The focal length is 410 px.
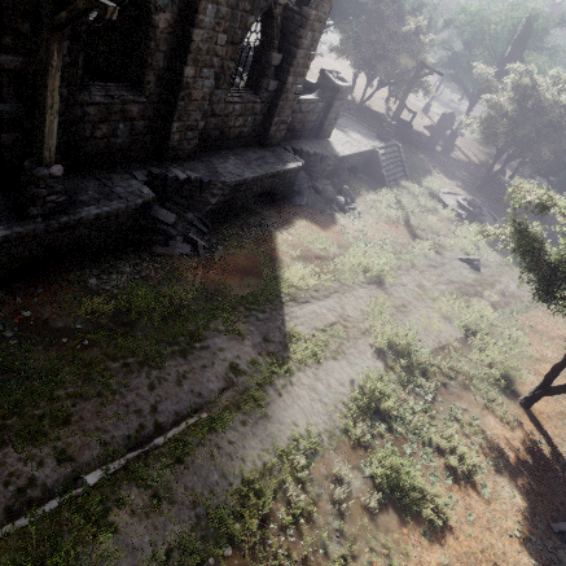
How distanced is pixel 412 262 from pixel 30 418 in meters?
14.3

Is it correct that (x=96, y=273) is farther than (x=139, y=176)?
No

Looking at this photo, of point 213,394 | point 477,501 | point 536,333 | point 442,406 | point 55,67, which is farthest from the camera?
point 536,333

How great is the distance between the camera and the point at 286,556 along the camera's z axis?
7094 mm

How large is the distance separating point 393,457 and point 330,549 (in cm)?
222

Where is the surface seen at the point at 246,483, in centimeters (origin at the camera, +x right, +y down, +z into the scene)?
(-64, 343, 764)

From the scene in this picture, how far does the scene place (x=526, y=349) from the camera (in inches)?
599

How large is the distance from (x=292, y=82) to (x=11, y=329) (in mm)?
12609

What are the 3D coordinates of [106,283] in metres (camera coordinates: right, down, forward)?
(-4.24, -0.07, 9.94)

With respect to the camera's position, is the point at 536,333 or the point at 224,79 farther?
the point at 536,333

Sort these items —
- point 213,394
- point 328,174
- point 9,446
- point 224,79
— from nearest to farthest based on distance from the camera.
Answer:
point 9,446 < point 213,394 < point 224,79 < point 328,174

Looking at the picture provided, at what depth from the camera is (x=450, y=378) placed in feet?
40.4

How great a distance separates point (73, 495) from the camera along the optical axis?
636cm

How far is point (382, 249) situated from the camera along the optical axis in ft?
56.6

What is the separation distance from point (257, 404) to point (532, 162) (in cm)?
3099

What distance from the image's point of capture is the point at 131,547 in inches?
248

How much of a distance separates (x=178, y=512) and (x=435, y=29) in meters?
40.9

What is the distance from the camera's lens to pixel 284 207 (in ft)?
54.7

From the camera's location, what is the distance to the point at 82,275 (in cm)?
983

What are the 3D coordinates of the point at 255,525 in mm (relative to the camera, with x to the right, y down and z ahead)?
(-458, 3902, 7254)

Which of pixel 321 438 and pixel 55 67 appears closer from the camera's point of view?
pixel 55 67

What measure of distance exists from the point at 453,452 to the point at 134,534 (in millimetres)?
7180

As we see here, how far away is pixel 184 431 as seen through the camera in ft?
25.9
